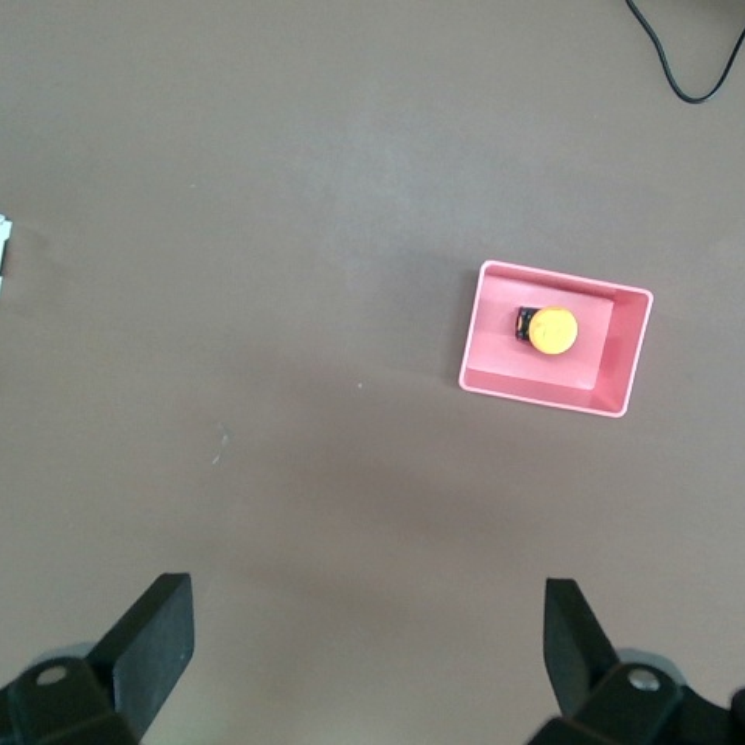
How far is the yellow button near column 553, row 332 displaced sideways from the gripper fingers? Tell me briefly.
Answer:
124 millimetres to the right or so.
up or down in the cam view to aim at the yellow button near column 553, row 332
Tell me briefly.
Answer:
Should be up.
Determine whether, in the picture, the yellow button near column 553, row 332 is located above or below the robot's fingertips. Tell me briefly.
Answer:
In the picture, the yellow button near column 553, row 332 is above the robot's fingertips.
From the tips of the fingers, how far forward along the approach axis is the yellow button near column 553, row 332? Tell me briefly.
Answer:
320 millimetres more.
